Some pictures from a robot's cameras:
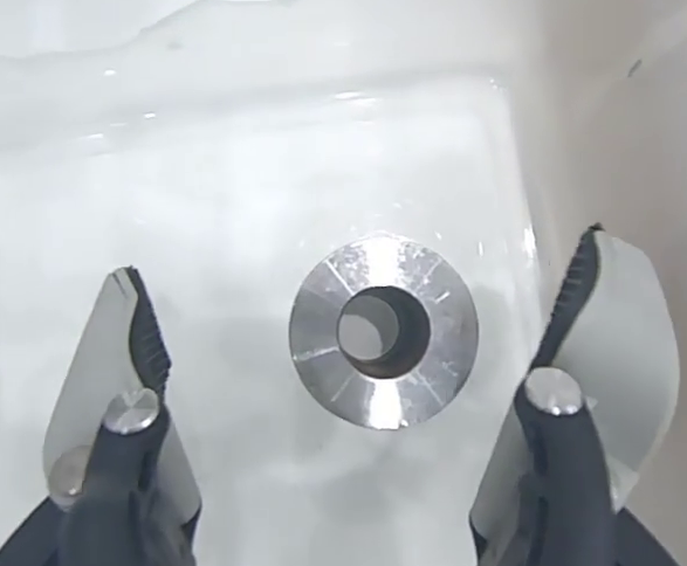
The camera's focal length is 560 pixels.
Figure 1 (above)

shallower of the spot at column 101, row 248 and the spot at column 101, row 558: the spot at column 101, row 558
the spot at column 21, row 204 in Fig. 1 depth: 16.2 centimetres
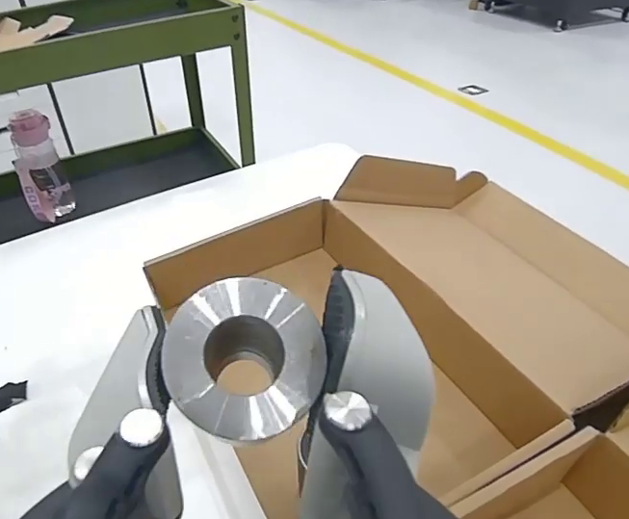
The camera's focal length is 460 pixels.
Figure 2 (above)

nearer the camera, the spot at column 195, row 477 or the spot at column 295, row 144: the spot at column 195, row 477
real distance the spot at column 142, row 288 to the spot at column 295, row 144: 172.9 centimetres
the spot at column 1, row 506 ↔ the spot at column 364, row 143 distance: 201.0 centimetres
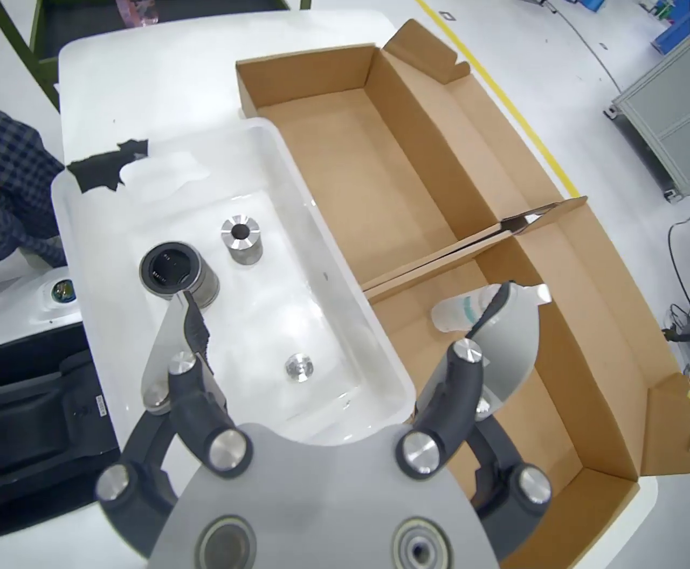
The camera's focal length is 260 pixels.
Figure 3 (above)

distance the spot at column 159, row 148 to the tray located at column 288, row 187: 11.6 centimetres
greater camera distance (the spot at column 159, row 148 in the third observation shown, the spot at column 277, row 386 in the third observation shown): the spot at column 277, row 386 in the third observation shown
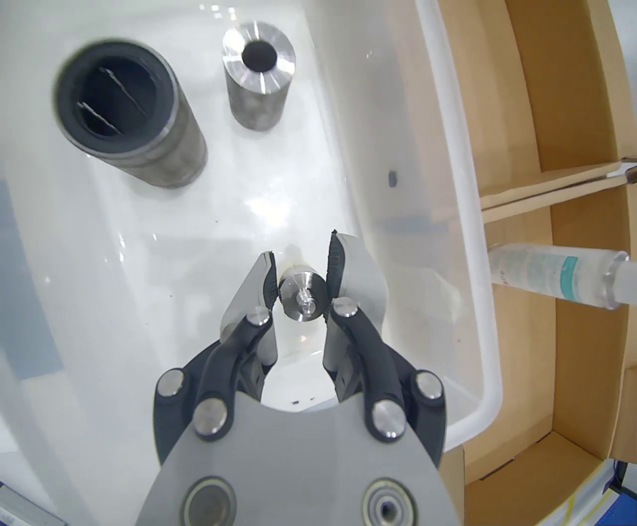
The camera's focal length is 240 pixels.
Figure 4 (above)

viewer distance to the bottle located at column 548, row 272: 16.2 centimetres
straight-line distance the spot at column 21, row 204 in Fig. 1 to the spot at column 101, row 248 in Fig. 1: 2.7 centimetres
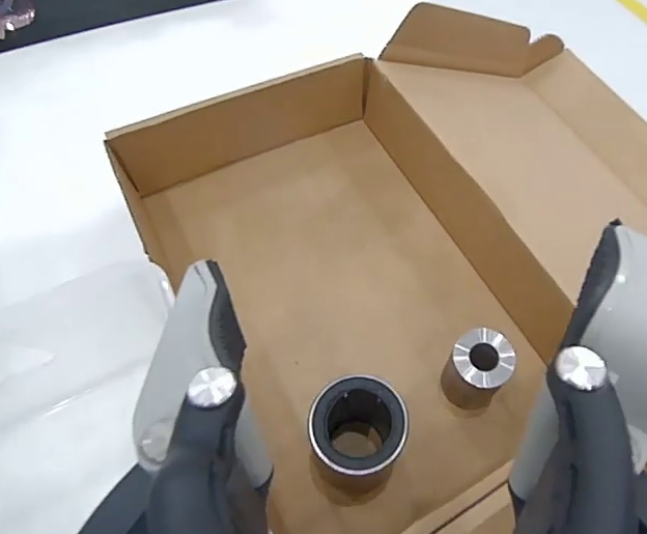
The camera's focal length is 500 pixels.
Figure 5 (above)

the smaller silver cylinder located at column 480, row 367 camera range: 30.6 centimetres
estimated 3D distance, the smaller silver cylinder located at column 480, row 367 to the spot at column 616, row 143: 30.0 centimetres
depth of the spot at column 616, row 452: 6.9 centimetres
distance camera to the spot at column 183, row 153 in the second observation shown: 110.0 centimetres
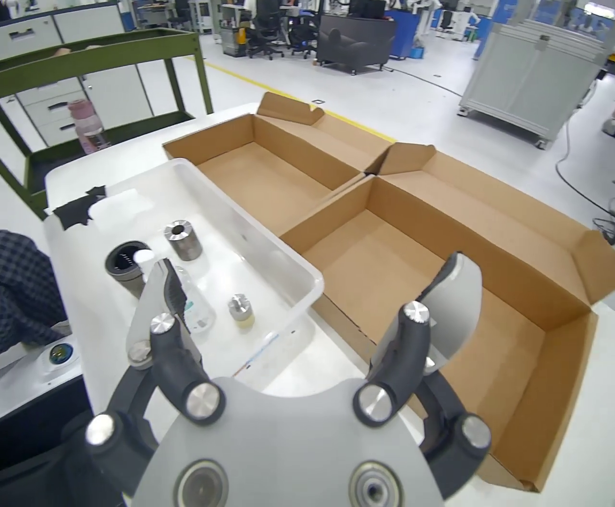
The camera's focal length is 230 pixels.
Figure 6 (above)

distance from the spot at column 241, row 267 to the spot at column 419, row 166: 42.0 centimetres
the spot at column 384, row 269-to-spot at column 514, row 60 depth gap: 139.2 centimetres
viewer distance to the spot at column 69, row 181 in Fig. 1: 16.3 centimetres
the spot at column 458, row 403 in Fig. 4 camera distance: 12.3 centimetres
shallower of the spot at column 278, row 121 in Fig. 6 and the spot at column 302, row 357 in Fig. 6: the spot at column 302, row 357 in Fig. 6
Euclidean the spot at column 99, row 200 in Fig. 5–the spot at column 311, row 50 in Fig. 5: 25.0 centimetres
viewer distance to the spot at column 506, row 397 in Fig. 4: 24.6 centimetres
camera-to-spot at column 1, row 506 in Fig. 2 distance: 31.7 centimetres
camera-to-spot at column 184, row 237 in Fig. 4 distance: 16.8 centimetres
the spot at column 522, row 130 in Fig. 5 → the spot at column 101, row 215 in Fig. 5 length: 35.4 centimetres
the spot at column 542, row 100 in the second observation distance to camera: 247.9 centimetres
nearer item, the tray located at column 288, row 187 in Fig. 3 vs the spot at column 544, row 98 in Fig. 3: the tray located at column 288, row 187 in Fig. 3
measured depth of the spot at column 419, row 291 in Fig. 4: 14.4 centimetres
